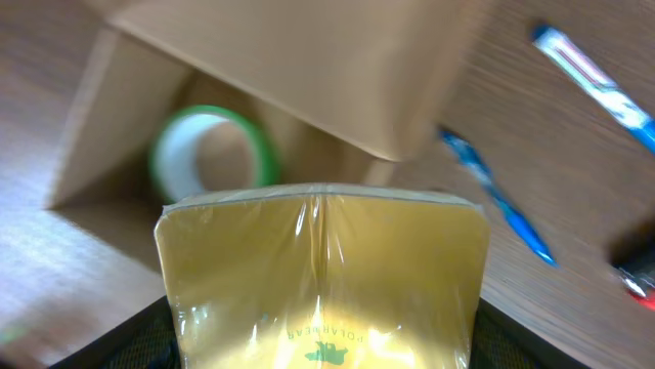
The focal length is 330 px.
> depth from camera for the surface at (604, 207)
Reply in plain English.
Somewhere near 0.269 m.
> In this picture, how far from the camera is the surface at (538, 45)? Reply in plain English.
Approximately 0.264 m.
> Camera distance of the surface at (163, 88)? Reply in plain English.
0.272 m, roughly.
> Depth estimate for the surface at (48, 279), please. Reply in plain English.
The surface at (48, 279) sits about 0.347 m away.
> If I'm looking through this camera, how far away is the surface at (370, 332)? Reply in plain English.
I'd estimate 0.086 m.
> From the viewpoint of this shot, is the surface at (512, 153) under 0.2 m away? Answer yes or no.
no
